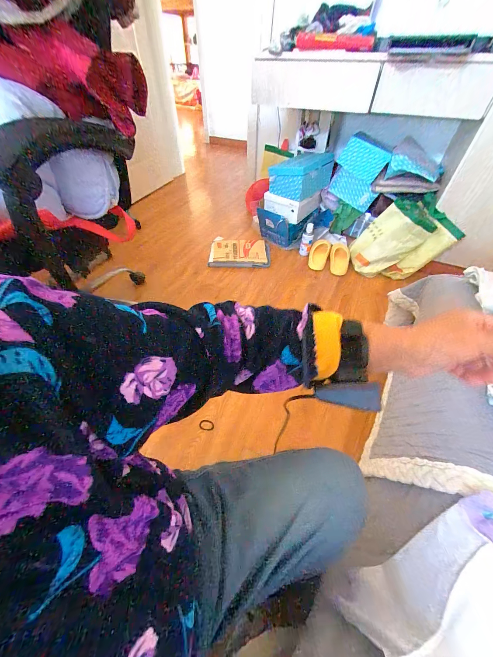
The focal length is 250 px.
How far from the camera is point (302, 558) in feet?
0.991

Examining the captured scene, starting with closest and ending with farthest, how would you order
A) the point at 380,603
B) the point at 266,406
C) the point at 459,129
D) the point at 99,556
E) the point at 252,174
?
1. the point at 99,556
2. the point at 380,603
3. the point at 266,406
4. the point at 459,129
5. the point at 252,174

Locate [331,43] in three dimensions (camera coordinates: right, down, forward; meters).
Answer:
(0.333, -1.124, 0.986)

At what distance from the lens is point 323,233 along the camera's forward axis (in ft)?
4.854

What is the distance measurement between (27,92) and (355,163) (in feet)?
4.303

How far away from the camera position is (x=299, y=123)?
1.428 meters

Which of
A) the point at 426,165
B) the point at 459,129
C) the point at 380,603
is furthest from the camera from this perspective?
the point at 426,165

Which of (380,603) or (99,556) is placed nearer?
(99,556)

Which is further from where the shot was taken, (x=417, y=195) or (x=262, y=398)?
(x=417, y=195)

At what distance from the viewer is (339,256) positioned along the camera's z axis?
138.9cm

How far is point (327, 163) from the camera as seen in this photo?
4.206ft

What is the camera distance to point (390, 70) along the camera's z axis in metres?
0.953

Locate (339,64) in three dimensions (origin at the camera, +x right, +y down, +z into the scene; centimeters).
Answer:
(37.8, -107.2, 101.9)

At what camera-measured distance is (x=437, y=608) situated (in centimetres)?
31.3

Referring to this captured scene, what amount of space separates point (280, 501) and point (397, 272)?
1.352m

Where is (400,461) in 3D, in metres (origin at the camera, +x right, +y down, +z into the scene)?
(0.313, 0.272, 0.511)

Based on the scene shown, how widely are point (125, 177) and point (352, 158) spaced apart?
1.118 metres

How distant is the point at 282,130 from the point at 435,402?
170.1 cm

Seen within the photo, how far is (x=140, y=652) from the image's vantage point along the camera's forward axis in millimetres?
151

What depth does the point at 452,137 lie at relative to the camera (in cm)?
106.8

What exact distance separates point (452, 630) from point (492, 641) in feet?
0.119

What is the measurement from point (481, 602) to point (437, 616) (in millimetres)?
54

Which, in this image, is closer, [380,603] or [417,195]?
[380,603]
